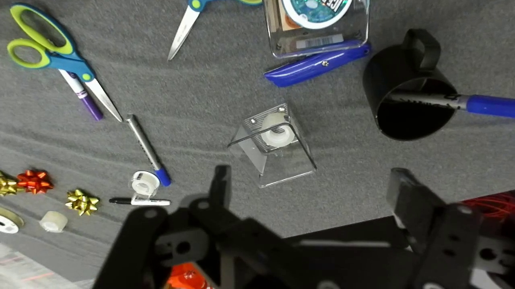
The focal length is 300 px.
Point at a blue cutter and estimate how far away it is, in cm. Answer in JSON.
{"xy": [318, 65], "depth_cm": 40.0}
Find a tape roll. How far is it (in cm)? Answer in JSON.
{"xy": [277, 135], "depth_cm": 47.1}
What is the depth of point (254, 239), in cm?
8.8
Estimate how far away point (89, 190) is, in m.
0.646
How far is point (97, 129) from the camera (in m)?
0.527
